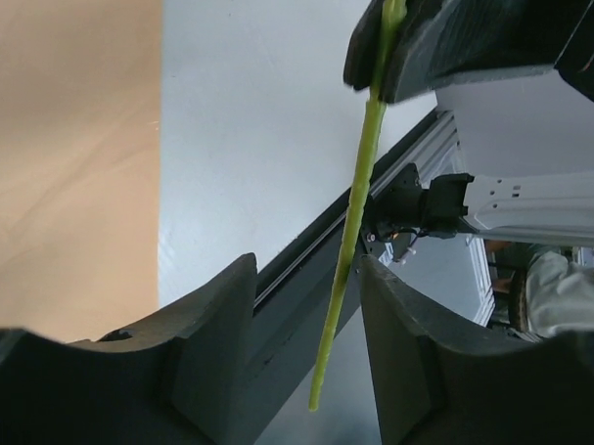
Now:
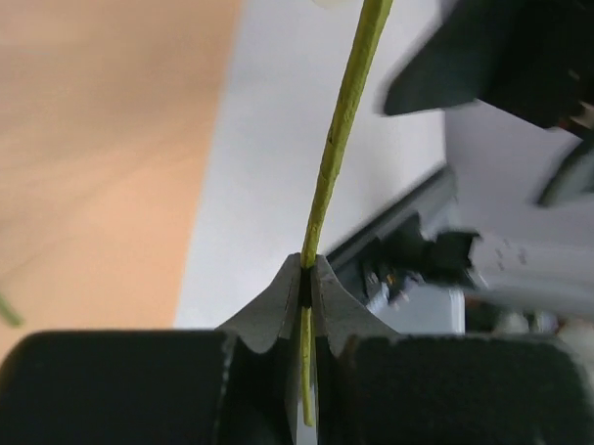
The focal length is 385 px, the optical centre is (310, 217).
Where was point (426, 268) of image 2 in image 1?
[423, 219]
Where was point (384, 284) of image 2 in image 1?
[387, 243]
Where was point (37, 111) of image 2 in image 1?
out of view
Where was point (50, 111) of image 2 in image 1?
out of view
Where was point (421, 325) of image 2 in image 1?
[438, 277]
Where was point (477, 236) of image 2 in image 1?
[471, 180]
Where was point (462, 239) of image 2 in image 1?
[456, 185]
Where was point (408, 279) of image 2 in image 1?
[413, 235]
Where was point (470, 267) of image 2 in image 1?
[466, 212]
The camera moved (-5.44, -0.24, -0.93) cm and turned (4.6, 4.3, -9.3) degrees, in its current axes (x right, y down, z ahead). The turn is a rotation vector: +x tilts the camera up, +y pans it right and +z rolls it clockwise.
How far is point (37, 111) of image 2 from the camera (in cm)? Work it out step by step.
Match in image 1: out of view, so can't triangulate
Depth ≈ 24.7 cm
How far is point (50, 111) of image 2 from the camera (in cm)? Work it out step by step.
Match in image 1: out of view, so can't triangulate
Depth ≈ 25.2 cm
